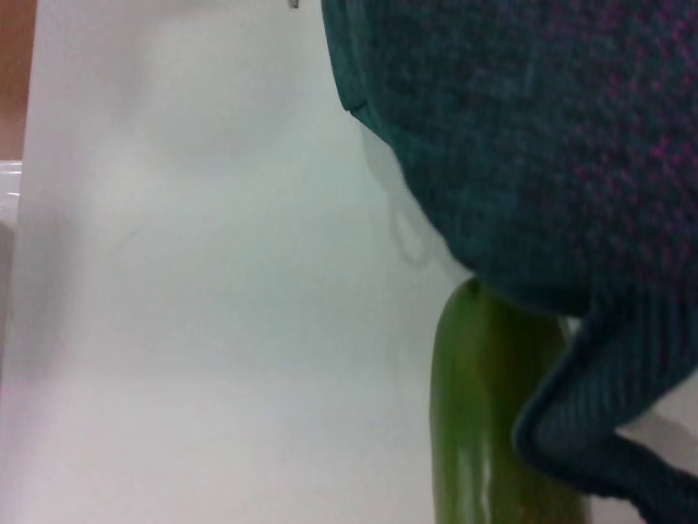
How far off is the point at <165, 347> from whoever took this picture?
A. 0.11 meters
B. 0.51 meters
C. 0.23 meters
C. 0.23 meters
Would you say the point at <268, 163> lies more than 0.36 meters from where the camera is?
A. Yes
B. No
B. No
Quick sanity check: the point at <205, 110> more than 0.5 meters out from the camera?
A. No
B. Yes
A. No
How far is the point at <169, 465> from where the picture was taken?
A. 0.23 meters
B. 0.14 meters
A. 0.23 meters
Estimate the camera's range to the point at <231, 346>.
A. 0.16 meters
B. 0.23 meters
B. 0.23 meters
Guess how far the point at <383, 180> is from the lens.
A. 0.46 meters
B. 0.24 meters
B. 0.24 meters
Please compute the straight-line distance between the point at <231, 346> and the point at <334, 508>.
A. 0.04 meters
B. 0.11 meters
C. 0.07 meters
C. 0.07 meters
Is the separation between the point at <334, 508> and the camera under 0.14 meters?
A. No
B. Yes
A. No
